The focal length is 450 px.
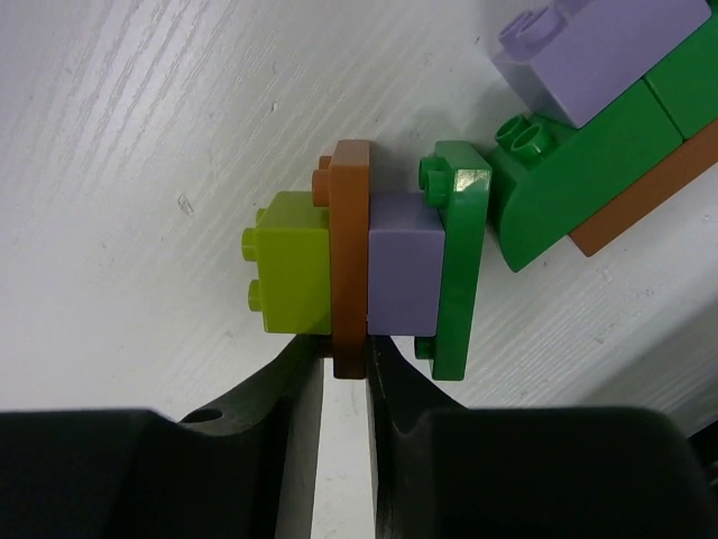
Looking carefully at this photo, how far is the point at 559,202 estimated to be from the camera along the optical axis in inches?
4.21

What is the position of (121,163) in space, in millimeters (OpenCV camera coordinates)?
(-74, -34, 136)

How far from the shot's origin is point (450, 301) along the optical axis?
120 mm

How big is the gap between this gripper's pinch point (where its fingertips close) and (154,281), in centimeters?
7.0

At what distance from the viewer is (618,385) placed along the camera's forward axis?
0.17 metres

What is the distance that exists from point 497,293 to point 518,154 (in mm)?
59

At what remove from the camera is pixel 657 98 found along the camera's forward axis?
0.10 m

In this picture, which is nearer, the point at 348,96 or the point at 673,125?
the point at 673,125

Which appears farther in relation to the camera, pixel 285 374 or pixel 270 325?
pixel 270 325

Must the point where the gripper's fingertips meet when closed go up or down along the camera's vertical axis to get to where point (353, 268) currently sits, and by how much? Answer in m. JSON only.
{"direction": "up", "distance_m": 0.020}

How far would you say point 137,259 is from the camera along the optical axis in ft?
0.50

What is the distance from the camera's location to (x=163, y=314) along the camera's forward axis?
0.529ft

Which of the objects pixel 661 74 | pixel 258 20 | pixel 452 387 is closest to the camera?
pixel 661 74

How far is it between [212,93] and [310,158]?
3.3cm

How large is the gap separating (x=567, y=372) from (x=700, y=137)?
9.7 cm

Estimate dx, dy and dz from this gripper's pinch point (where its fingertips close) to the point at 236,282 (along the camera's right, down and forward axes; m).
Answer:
(-0.038, -0.016, 0.005)

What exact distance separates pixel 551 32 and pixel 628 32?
15 mm

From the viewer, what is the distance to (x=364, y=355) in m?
0.12

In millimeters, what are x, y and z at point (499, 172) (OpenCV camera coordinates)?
(36, -26, 116)

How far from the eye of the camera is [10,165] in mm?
137

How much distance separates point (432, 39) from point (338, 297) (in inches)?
2.91

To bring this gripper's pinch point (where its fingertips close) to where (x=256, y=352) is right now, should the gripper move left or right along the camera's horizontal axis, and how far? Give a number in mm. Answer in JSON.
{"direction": "left", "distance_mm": 34}

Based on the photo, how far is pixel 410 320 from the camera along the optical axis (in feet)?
0.40

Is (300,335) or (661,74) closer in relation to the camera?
(661,74)

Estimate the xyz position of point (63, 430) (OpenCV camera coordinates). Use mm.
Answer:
(-23, 12, 34)

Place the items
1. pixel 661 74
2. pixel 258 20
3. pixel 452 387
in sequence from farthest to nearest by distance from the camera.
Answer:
1. pixel 452 387
2. pixel 258 20
3. pixel 661 74

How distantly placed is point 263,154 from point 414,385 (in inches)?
3.30
